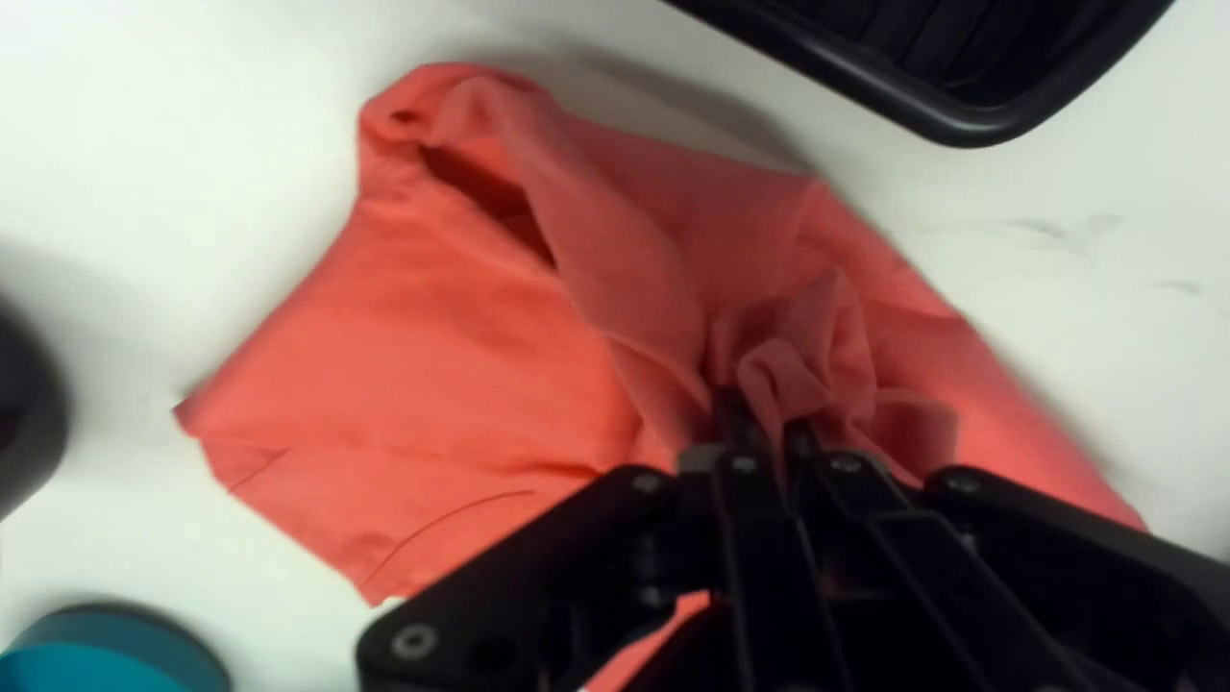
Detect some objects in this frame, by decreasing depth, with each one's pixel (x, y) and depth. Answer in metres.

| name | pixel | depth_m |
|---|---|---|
| black round object | [34, 416] | 0.279 |
| black plastic basket | [959, 73] | 0.233 |

